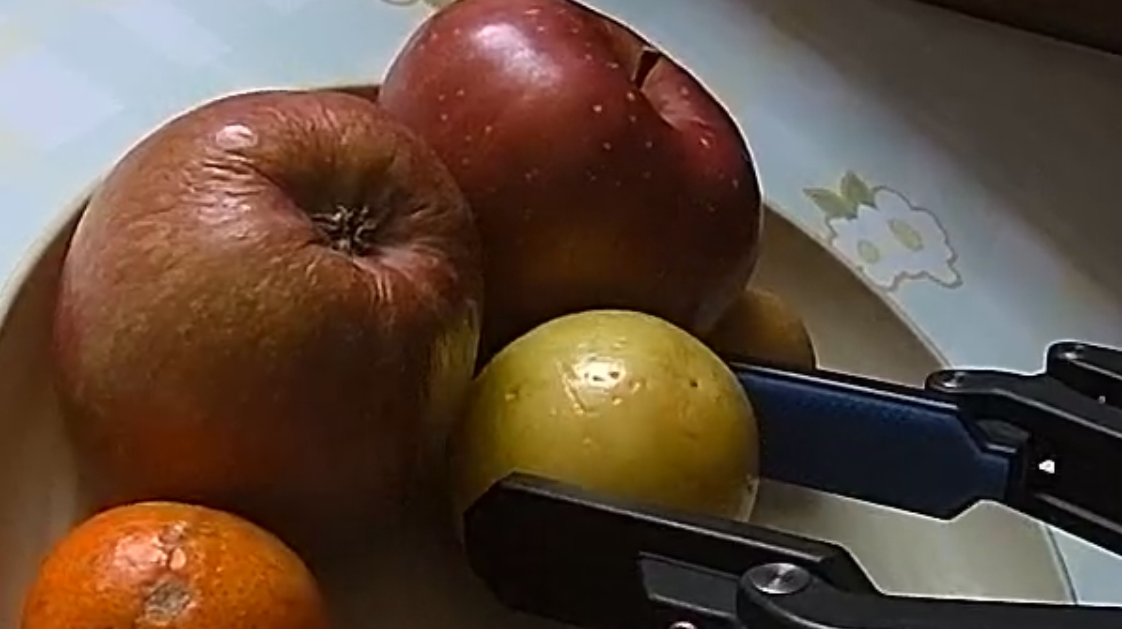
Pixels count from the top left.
(1) After mirroring the image horizontally, which of the two has the smaller x coordinate, the red apple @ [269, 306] or the small yellow fruit @ [592, 398]?
Solution: the small yellow fruit
(2) In the camera's view, which way would the small yellow fruit @ [592, 398] need to slide to line up with the red apple: left or right?
Solution: left
